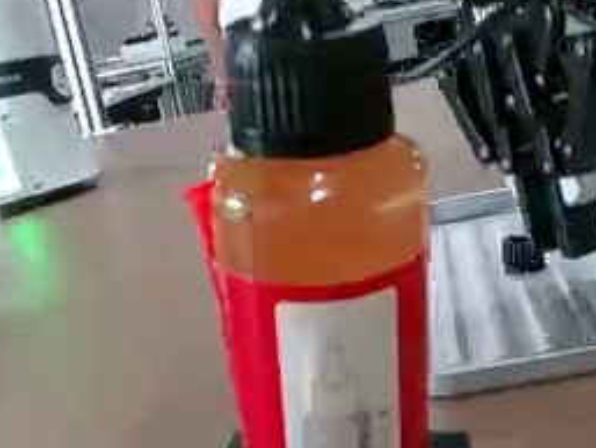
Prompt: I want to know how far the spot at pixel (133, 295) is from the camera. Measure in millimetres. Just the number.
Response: 568

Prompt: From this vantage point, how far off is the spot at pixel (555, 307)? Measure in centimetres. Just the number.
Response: 38.9

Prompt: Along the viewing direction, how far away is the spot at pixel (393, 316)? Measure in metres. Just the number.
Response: 0.120

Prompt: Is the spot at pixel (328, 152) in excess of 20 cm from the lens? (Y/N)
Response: N

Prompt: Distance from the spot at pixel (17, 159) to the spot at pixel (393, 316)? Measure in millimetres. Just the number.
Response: 883

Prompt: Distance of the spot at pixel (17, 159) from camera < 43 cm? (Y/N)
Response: N

